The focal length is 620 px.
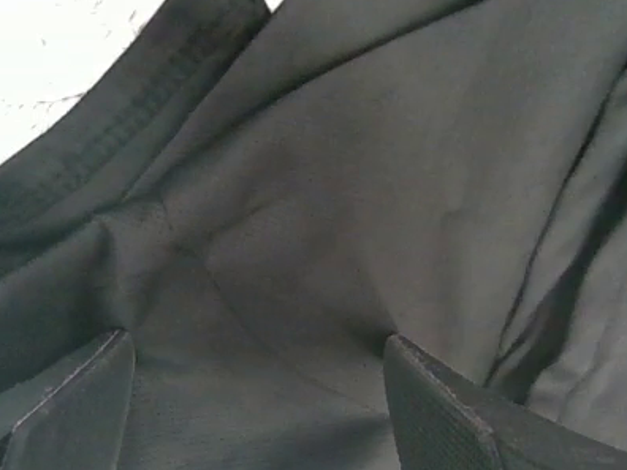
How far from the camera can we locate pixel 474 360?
0.512 ft

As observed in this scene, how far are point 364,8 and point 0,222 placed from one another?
90 mm

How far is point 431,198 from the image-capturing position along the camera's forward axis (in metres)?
0.142

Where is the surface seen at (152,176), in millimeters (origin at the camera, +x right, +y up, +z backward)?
(-35, 13, -133)

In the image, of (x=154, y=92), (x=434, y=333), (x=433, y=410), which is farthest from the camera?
(x=434, y=333)

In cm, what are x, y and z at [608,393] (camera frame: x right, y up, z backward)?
(7.4, -4.0, -16.0)

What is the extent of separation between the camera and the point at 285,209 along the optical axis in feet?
0.449

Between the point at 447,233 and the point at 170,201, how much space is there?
63mm

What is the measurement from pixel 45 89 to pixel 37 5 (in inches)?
0.64

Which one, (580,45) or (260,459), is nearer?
(580,45)

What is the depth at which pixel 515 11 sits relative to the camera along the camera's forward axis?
131 millimetres

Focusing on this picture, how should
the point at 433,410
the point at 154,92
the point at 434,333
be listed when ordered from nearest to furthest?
the point at 433,410 < the point at 154,92 < the point at 434,333

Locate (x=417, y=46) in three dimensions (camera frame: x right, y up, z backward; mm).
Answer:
(21, 38, -130)

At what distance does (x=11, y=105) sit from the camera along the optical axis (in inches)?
4.99

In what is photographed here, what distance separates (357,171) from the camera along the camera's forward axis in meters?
0.137

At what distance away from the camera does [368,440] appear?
15.5cm

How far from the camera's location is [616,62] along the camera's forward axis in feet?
0.449

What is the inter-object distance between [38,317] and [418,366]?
0.083m

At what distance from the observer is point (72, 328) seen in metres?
0.137

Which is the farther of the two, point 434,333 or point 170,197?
point 434,333

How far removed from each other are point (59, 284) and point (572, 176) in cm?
11.7

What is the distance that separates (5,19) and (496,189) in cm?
10.9

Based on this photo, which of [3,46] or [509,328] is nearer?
[3,46]
